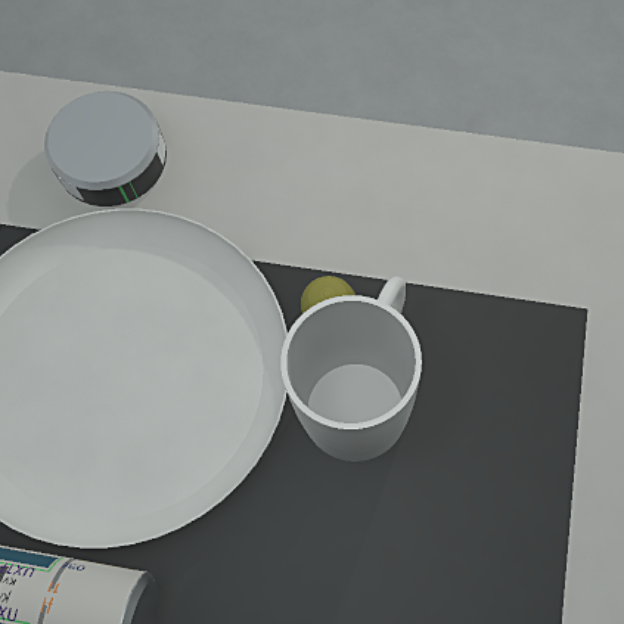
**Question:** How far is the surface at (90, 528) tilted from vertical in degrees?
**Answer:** 60°

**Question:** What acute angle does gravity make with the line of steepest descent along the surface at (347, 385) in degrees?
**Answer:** 90°

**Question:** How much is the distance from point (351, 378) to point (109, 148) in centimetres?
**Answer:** 24.7cm

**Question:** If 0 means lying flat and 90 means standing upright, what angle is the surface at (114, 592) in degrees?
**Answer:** 32°

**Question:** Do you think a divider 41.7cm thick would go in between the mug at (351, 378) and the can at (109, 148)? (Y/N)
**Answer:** N

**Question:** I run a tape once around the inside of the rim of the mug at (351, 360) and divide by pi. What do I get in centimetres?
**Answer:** 7.6cm

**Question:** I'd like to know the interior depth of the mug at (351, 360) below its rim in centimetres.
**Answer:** 10.9cm

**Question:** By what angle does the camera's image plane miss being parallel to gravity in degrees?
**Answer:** 68°

